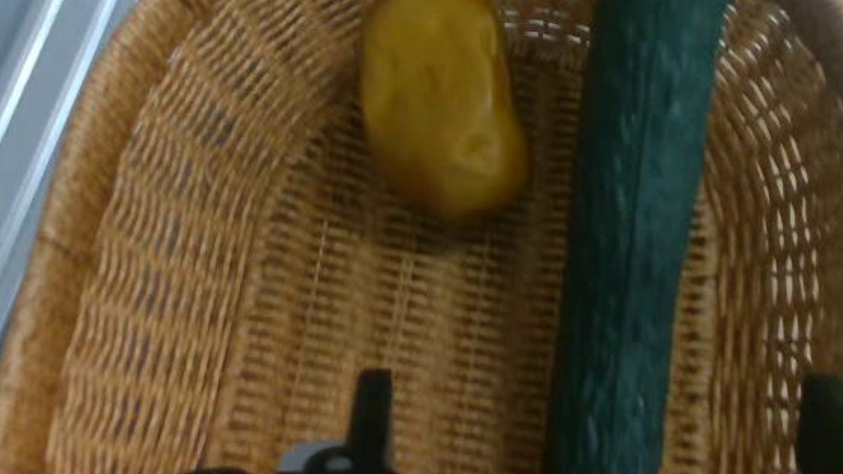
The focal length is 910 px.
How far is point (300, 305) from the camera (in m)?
0.340
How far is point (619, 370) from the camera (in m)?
0.271
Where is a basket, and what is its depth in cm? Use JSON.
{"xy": [151, 218], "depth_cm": 32.1}
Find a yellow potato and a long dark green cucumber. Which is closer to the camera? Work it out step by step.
Yellow potato: at (441, 98), depth ≈ 31.4 cm
Long dark green cucumber: at (644, 206), depth ≈ 26.8 cm
Depths: 26.8 < 31.4
Closer to the camera: long dark green cucumber
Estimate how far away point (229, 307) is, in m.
0.339
